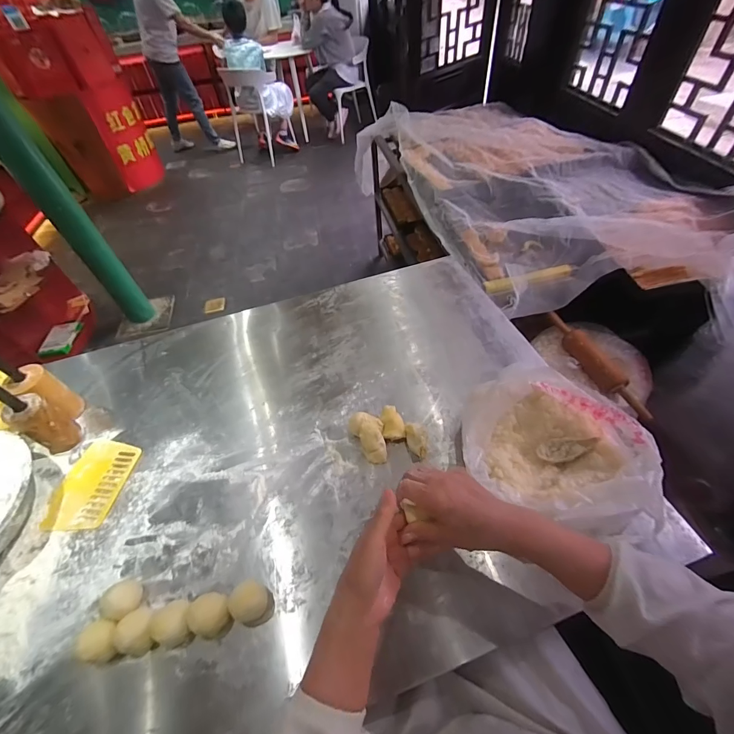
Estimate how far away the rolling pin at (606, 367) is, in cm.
84.0
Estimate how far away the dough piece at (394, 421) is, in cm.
65.4
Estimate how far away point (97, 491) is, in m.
0.63
